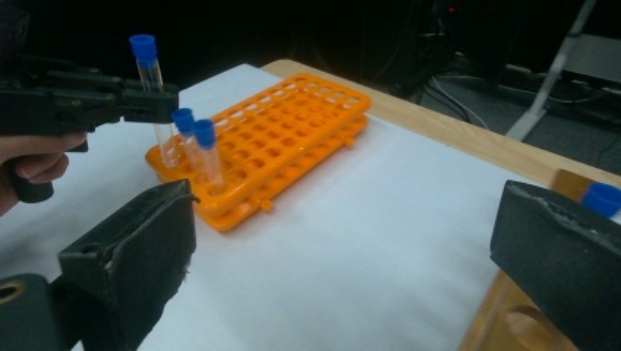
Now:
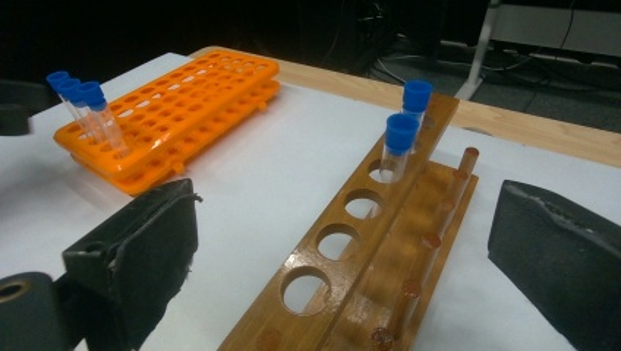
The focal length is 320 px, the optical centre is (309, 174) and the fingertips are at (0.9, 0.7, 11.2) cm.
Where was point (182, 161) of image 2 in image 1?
[269, 198]
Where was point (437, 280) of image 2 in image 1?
out of view
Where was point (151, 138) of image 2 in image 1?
[247, 173]
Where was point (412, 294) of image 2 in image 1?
out of view
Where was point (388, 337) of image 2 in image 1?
out of view
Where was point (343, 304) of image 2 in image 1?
out of view
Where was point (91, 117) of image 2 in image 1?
[195, 147]
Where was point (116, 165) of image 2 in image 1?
[212, 203]
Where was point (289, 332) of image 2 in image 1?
out of view
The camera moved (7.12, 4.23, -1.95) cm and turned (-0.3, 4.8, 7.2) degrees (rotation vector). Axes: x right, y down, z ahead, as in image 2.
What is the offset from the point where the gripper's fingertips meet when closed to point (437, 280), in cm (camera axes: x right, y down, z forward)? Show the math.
Match in image 1: out of view, so can't triangulate
Depth by eye ≈ 21.8 cm
Right of the camera = (x - centre x) * depth / focal length = (437 - 309) * 21.8 / 320 = 8.7 cm
Down from the camera = (y - centre y) * depth / focal length = (280 - 174) * 21.8 / 320 = 7.2 cm
Offset = (right, down, depth) - fingertips = (8.7, 7.2, 21.8) - (0.9, 0.7, 11.2) = (7.8, 6.5, 10.6) cm
Is that point where the fingertips would close? no
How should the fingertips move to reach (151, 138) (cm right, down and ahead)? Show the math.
Match in image 1: (247, 173)
Lens distortion: small
Without the rotation = (247, 173) rotated by (0.3, -4.8, -7.2) degrees = (219, 181)
Disparity in x = 219 - 151 = 68 px
Pixels from centre = 219 - 309 = -90 px
Depth = (focal length * move right - pixels from centre * move ahead) / disparity = (320 * 7.12 - (-90) * (-1.95)) / 68 = (2278.4 - 175.5) / 68 = 2102.9 / 68 = 30.9 cm
Right of the camera ≈ -15.4 cm
Down from the camera ≈ -3.6 cm
Offset = (right, down, depth) - fingertips = (-15.4, -3.6, 30.9) - (0.9, 0.7, 11.2) = (-16.3, -4.3, 19.7) cm
Is that point where the fingertips would close? no
